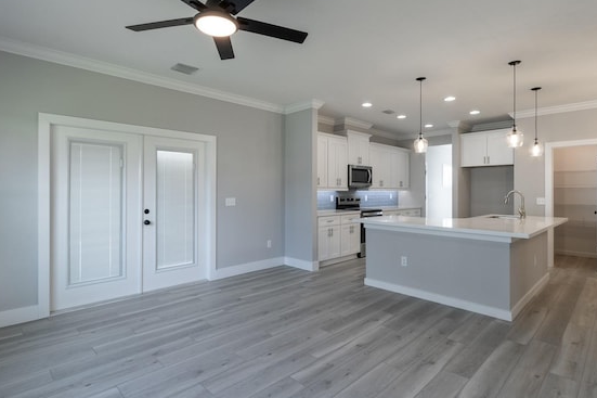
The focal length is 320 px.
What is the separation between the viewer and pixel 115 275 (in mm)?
4035

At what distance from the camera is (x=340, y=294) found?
4.23 meters

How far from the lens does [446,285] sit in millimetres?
3896

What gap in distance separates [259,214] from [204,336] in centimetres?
257

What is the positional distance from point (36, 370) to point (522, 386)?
11.7ft

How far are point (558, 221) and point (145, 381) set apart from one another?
16.2 feet

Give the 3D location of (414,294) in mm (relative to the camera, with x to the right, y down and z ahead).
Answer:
(1469, 1201, 4159)

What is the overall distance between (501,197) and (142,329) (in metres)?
6.86

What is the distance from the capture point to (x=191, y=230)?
184 inches

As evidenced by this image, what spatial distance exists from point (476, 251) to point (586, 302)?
164cm

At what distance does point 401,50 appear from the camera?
3.30 m

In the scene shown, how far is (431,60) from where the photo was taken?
11.6 ft

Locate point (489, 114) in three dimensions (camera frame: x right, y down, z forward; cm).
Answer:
(352, -157, 593)

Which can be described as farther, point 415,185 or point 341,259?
point 415,185

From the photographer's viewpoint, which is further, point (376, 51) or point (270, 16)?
point (376, 51)

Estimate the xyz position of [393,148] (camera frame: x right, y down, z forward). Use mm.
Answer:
(2231, -1201, 7553)

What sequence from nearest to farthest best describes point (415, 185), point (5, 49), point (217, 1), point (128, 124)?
point (217, 1), point (5, 49), point (128, 124), point (415, 185)

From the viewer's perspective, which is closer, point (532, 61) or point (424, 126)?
point (532, 61)

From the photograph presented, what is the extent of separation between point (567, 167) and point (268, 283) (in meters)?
6.63

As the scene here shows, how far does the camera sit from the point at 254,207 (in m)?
5.34

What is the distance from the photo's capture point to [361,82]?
4.33m

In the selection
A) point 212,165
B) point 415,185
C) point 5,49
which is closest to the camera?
point 5,49

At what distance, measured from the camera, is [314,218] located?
5.39 m
